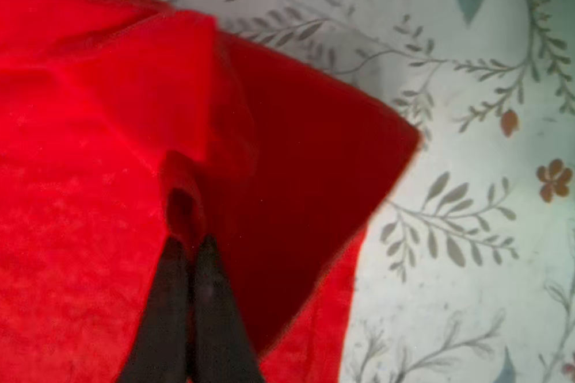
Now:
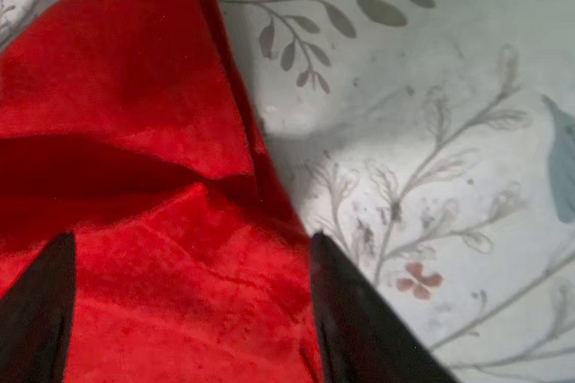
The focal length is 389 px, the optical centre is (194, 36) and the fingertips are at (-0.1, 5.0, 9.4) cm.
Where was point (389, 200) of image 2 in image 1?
[400, 370]
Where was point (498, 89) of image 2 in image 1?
[487, 330]
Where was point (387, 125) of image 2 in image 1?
[424, 320]
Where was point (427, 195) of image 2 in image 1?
[422, 377]
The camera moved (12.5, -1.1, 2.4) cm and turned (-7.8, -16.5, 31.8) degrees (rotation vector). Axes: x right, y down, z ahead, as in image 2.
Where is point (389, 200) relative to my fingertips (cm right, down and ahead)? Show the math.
In image 1: (400, 370)
Lens distortion: small
Corrected for the turn = (400, 370) rotated by (7.8, 16.5, -31.8) degrees = (719, 155)
Parallax in x = 719 - 389 = 330 px
Pixels from centre = 719 - 194 = 525 px
Depth = (focal length × move right - pixels from centre × move ahead) / parallax = (389 × 12.5 - 525 × 2.4) / 330 = (4862.5 - 1260) / 330 = 3602.5 / 330 = 10.9 cm
Right of the camera ≈ 5.5 cm
Down from the camera ≈ 4.4 cm
Offset = (right, down, depth) - fingertips = (5.5, 4.4, 10.9) - (-0.1, 5.0, 9.4) = (5.6, -0.6, 1.5) cm
Between the fingers? no
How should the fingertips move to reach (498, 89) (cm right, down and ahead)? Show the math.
In image 1: (487, 330)
Lens distortion: small
Corrected for the turn = (487, 330) rotated by (7.8, 16.5, -31.8) degrees = (834, 65)
Parallax in x = 834 - 498 = 336 px
Pixels from centre = 834 - 194 = 640 px
Depth = (focal length × move right - pixels from centre × move ahead) / parallax = (389 × 12.5 - 640 × 2.4) / 336 = (4862.5 - 1536) / 336 = 3326.5 / 336 = 9.9 cm
Right of the camera = (x - centre x) × depth / focal length = (498 - 194) × 9.9 / 389 = 7.7 cm
Down from the camera = (y - centre y) × depth / focal length = (89 - 36) × 9.9 / 389 = 1.3 cm
Offset = (right, down, depth) - fingertips = (7.7, 1.3, 9.9) - (-0.1, 5.0, 9.4) = (7.8, -3.7, 0.5) cm
Between the fingers? no
